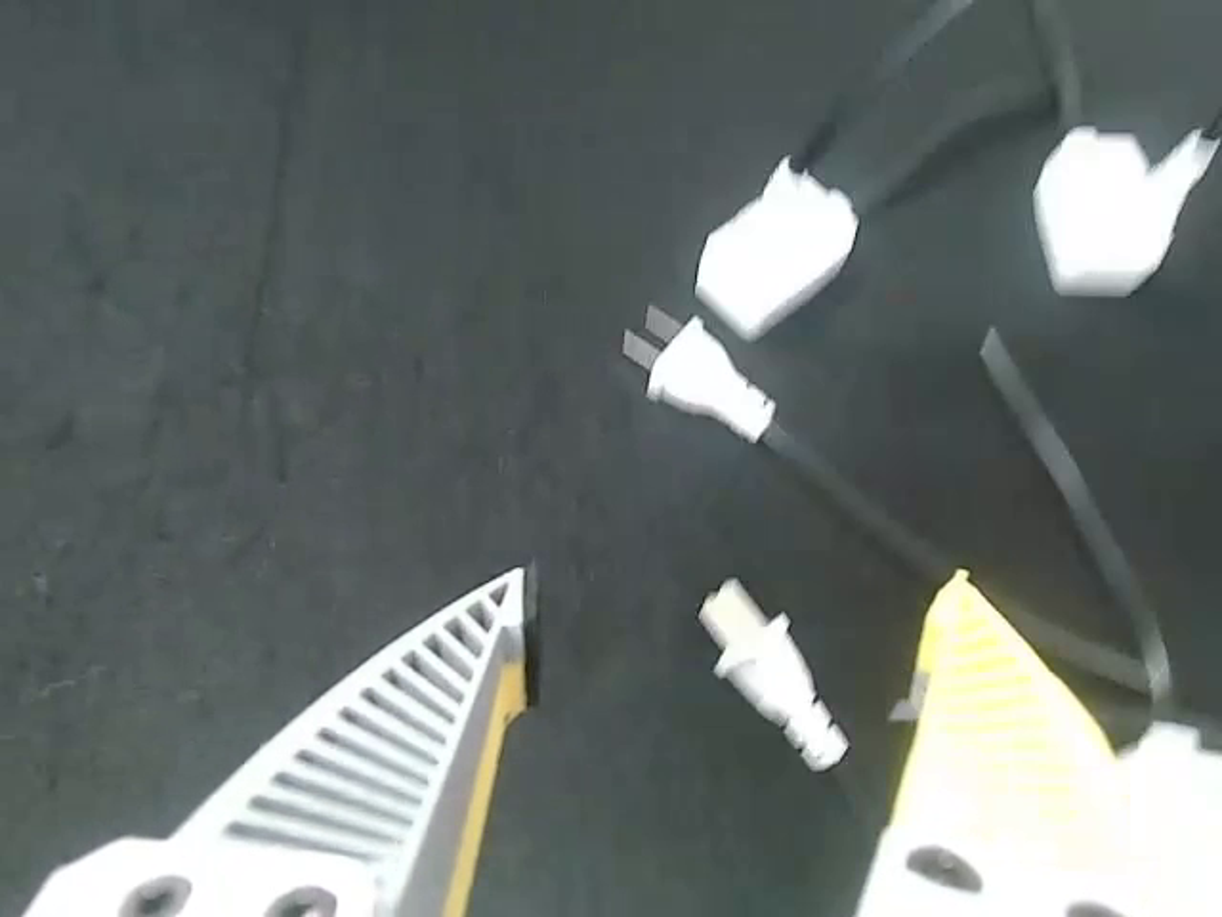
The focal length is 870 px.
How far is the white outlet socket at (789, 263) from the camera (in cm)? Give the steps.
True size ≈ 3.8 cm
Opposite edges: (737, 212), (818, 291)
Size in the image = √((818 - 737)² + (291 - 212)²) = 113 px
Distance = focal length · true size / size in the image = 870 · 3.8 / 113 = 29.3 cm
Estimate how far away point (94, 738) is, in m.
0.231
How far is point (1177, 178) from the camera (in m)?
0.285
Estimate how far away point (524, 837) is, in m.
0.227
